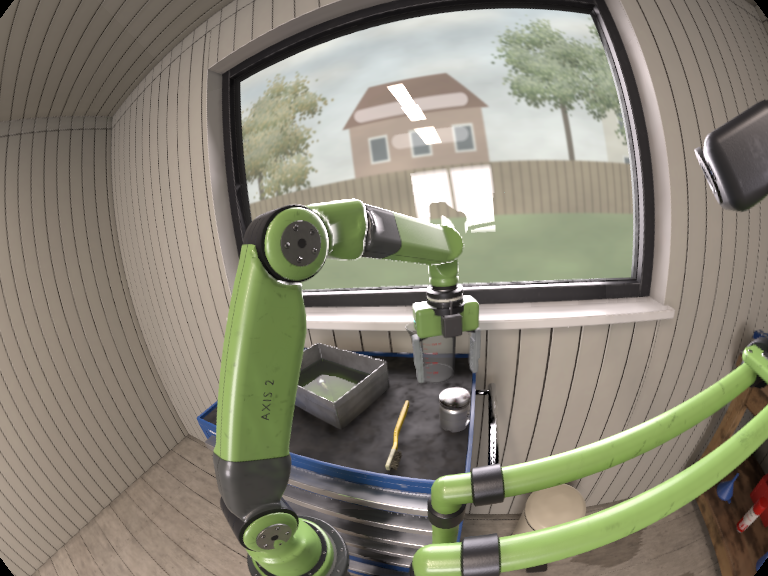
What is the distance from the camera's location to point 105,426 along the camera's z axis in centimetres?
103.6

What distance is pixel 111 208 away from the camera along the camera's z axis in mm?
1207

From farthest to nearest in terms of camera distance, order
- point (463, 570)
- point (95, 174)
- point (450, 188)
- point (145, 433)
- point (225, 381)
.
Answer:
point (450, 188)
point (145, 433)
point (95, 174)
point (225, 381)
point (463, 570)

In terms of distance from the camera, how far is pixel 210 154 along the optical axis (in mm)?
883

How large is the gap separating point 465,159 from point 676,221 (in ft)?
6.314

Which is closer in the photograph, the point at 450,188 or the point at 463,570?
the point at 463,570

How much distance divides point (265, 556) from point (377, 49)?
320.4 centimetres

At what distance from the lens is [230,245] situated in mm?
1025

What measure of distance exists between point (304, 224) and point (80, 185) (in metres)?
2.060

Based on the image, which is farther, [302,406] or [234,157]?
[234,157]

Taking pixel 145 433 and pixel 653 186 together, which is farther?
pixel 145 433

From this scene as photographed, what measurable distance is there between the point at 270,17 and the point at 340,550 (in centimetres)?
148.3

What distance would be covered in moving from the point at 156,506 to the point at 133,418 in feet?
2.081

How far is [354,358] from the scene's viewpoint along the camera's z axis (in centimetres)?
75.5

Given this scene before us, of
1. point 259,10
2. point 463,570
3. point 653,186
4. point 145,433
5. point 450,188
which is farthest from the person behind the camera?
point 450,188

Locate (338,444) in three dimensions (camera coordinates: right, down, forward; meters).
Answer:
(-0.094, 0.325, 0.521)

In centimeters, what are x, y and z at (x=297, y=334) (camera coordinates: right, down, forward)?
(-8.1, 4.4, 25.5)

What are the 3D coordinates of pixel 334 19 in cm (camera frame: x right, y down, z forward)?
(-17.5, -95.0, 66.9)

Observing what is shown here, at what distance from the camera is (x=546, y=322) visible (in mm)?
668

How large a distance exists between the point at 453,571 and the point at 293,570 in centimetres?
33.5

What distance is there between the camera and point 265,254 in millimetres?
223

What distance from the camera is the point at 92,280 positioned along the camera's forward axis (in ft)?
3.611

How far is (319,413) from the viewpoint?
59.6 centimetres
